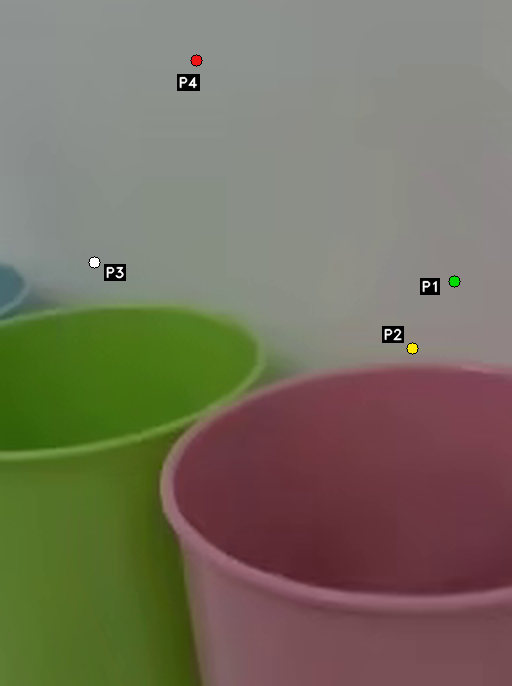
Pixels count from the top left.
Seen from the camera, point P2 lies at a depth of 44.9 cm.
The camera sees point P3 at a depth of 57.3 cm.
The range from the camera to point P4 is 48.1 cm.
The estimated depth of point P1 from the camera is 42.5 cm.
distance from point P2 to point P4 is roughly 16.3 cm
